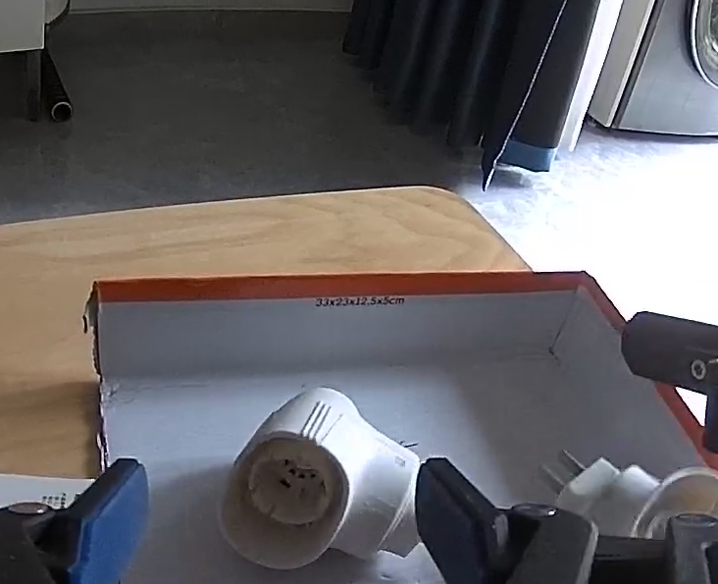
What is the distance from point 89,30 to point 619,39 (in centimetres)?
121.4

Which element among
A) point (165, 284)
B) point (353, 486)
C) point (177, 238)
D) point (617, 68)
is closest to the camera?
point (353, 486)

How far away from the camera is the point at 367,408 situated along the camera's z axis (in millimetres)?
302

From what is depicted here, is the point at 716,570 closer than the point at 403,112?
Yes

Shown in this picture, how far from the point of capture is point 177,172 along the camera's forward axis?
1145mm

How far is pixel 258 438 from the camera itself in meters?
0.216

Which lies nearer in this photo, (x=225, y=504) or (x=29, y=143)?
(x=225, y=504)

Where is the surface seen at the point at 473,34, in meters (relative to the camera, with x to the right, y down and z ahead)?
(0.221, -0.482, 1.313)

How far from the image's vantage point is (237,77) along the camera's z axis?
147.3 cm

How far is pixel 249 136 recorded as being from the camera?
1286 mm

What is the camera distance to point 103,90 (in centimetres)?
130.7

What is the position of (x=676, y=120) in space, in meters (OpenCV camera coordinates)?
(0.837, -0.448, 1.759)

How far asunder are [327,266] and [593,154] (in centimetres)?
135.0

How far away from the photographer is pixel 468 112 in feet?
4.316

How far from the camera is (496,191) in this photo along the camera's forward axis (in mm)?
1329

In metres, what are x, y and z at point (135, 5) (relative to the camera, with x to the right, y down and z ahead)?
(-0.481, -0.638, 1.479)

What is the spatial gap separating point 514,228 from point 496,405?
96.0 centimetres

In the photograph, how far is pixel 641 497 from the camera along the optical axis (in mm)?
230

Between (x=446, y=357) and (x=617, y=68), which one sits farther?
(x=617, y=68)

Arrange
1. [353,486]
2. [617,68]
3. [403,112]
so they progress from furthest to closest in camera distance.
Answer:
1. [617,68]
2. [403,112]
3. [353,486]

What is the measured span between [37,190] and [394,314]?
889 mm

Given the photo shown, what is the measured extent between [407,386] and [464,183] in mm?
1040

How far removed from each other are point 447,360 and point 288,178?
2.986 feet
